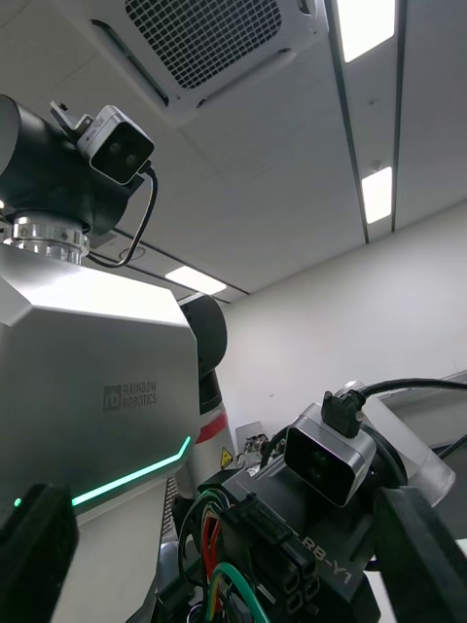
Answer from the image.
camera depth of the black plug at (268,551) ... 9 cm
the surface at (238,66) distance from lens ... 218 cm
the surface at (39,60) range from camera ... 196 cm
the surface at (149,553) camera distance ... 29 cm
